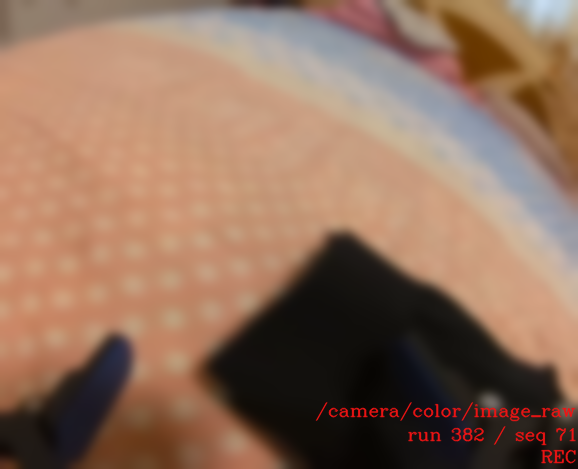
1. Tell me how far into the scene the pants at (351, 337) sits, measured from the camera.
5.6 in.
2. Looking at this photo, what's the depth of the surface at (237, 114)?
10.5 in.
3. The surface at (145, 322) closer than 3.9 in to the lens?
No.
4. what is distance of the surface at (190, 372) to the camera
4.7 in.
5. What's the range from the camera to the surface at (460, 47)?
48.9 in.
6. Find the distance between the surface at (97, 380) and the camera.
2.8 in.
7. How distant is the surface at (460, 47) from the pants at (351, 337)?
68.8 in.
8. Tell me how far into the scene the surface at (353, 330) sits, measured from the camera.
5.7 in.
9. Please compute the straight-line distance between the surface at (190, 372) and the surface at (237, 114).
8.8 in.
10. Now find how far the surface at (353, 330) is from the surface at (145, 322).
3.9 in.
